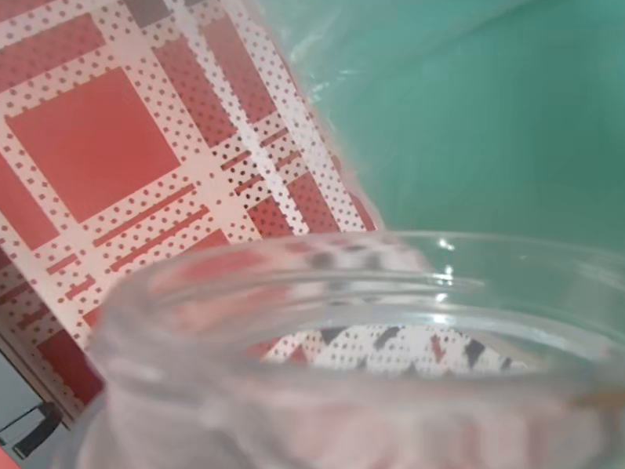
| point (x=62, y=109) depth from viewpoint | 360 millimetres |
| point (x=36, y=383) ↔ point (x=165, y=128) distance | 166 millimetres |
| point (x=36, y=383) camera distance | 337 millimetres |
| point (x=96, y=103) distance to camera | 366 millimetres |
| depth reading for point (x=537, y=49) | 193 millimetres |
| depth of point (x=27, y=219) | 359 millimetres |
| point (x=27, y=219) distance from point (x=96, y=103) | 79 millimetres |
